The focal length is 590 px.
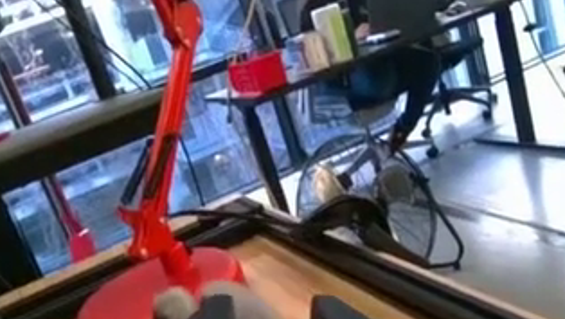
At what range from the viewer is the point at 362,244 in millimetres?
481

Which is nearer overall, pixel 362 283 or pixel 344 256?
pixel 362 283

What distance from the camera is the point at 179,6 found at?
567 mm

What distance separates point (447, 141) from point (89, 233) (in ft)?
6.842

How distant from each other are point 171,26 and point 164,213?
18.5cm

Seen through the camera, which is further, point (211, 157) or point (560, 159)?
point (211, 157)

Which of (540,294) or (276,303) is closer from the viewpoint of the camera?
(276,303)

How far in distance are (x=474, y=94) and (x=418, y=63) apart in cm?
92.5

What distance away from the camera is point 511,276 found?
1919 millimetres

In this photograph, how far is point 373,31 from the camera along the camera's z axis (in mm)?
2424

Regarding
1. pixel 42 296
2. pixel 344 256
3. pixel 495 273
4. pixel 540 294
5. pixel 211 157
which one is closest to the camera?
pixel 344 256

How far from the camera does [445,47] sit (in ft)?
10.015

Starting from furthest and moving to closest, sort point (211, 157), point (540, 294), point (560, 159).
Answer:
point (211, 157)
point (560, 159)
point (540, 294)

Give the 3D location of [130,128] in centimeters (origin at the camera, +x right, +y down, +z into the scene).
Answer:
(-25.3, -5.0, 95.7)

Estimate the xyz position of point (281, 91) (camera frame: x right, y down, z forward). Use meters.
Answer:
(-0.010, -0.237, 2.111)

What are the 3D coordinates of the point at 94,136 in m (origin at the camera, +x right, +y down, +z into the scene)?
(-0.306, -0.038, 0.929)

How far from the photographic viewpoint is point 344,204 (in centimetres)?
50.4

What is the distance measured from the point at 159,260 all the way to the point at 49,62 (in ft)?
9.650

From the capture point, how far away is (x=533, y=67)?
158.45 inches

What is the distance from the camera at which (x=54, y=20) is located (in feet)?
10.324

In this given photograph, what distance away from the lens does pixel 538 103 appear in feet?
11.406

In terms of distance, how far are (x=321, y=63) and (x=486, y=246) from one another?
2.938 ft

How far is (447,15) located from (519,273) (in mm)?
1163
